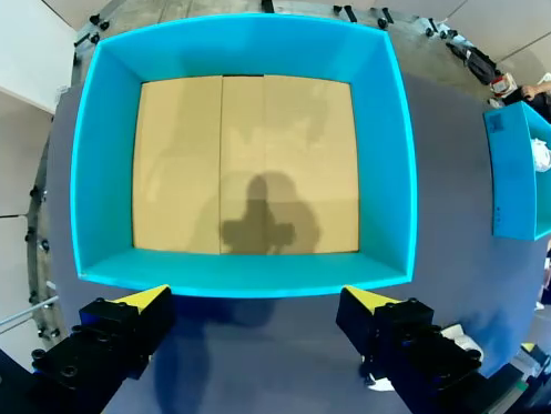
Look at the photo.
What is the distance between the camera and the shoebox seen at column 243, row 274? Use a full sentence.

The camera depth at the shoebox seen at column 243, row 274 is 25 centimeters.

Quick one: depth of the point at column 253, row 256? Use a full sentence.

The distance between the lens and the point at column 253, row 256 is 33 centimeters.

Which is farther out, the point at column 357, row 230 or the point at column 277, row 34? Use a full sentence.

Of the point at column 357, row 230 and the point at column 277, row 34, the one farther from the camera is the point at column 357, row 230.

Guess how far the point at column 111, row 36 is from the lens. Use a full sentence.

Looking through the camera, the point at column 111, row 36 is about 101 centimeters away.

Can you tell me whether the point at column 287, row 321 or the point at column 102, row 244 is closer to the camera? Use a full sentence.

In the depth comparison of the point at column 287, row 321 and the point at column 102, row 244, the closer one is the point at column 102, row 244.

